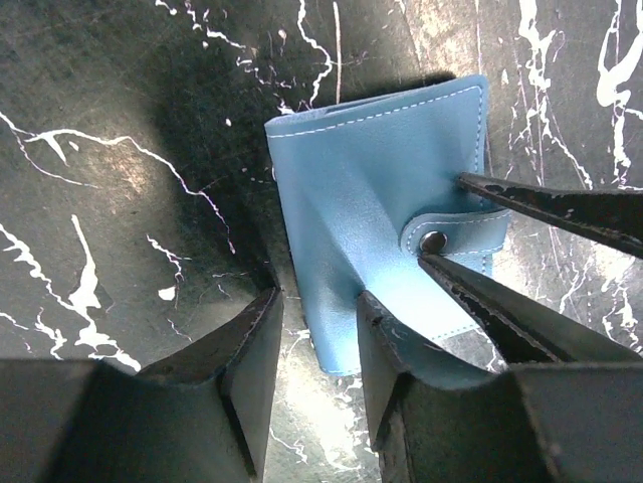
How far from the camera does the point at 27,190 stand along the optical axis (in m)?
0.11

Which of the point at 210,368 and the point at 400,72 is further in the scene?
the point at 400,72

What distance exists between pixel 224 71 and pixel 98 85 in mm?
34

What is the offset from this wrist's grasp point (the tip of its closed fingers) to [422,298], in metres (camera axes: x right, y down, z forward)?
(0.042, 0.002, 0.008)

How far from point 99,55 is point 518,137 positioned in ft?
0.47

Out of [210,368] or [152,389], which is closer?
[152,389]

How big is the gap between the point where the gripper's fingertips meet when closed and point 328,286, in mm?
6

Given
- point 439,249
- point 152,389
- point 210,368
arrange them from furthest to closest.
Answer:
point 439,249, point 210,368, point 152,389

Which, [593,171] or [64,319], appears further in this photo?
[593,171]

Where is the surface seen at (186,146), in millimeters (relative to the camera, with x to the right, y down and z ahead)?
(-42, -30, 120)

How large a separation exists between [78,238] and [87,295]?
0.069ft

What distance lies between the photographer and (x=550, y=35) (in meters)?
0.14

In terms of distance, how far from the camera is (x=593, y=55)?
14.4 cm

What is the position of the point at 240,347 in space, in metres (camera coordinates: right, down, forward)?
(-0.018, 0.023, 0.087)

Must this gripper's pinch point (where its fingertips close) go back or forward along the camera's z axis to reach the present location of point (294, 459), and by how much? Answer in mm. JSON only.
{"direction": "forward", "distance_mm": 49}

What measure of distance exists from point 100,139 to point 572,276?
0.21 meters

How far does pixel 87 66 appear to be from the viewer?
0.10m

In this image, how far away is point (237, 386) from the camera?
74mm

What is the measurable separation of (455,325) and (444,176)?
6.6 cm

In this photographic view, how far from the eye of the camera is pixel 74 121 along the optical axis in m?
0.11

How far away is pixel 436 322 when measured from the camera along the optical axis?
16.4 cm

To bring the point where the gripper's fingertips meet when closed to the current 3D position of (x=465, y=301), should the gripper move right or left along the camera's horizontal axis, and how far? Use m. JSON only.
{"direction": "right", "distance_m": 0.044}

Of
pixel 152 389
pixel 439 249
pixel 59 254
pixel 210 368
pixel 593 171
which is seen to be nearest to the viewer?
pixel 152 389

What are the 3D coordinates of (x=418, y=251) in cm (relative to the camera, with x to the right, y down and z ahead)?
(3.5, 0.2, 14.4)

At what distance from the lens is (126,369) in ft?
0.48

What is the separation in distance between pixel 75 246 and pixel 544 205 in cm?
13.9

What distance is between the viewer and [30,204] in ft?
0.38
